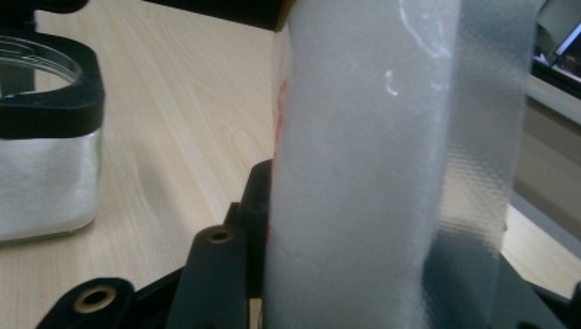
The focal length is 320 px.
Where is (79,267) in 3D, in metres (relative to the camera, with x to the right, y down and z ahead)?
(-0.108, 0.052, 0.161)

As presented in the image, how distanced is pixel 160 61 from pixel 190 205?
23.7 cm

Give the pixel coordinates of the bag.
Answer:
[377,169]

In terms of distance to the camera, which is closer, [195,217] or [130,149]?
[195,217]

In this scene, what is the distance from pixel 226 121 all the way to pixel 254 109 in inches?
2.02

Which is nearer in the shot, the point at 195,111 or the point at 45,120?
the point at 45,120

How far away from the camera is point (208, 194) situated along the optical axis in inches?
9.23

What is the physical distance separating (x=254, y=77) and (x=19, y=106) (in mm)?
344

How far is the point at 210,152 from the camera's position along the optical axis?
10.83 inches

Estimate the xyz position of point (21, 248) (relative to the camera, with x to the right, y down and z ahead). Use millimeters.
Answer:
(-135, 42, 158)

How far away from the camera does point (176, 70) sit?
0.376 meters

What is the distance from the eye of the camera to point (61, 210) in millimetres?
158

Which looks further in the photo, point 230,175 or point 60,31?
point 60,31

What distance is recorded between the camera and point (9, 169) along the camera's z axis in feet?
0.432

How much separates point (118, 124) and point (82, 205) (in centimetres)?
11.6

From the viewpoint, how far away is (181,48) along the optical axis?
43.1 centimetres

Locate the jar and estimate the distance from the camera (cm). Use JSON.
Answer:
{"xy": [34, 141], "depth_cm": 12.6}

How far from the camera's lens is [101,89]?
5.57 inches

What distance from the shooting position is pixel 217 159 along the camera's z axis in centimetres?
27.1
